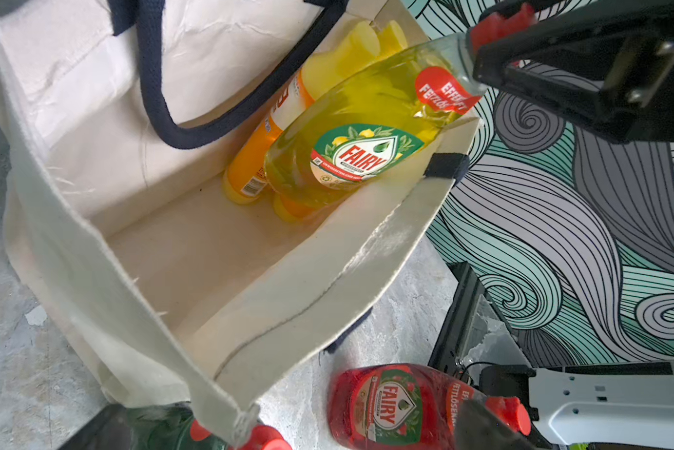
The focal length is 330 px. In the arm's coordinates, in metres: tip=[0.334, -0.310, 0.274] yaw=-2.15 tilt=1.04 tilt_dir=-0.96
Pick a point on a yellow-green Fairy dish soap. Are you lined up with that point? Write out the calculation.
Yellow-green Fairy dish soap: at (361, 140)
Spot straight below the gripper: (252, 410)
Offset right in the image ≈ 0.081 m
Offset up in the image ≈ 0.156 m
Image right, in the arm's axes = (cos(yaw), sin(yaw)) = (cos(-2.15), sin(-2.15)) = (-0.547, -0.837)
Image up, in the arm's axes = (-sin(yaw), cos(yaw)) = (0.837, -0.547)
Move = offset right × image right + offset up × image up = 0.081 × (-0.547, -0.837) + 0.156 × (0.837, -0.547) = (0.086, -0.153) m
New position = tip + move = (0.334, -0.310) + (0.086, -0.153) = (0.420, -0.463) m
Length of the move = √(0.086² + (-0.153)²) = 0.176 m
Lined up (within 0.02 m)? 0.176 ≥ 0.02, so no
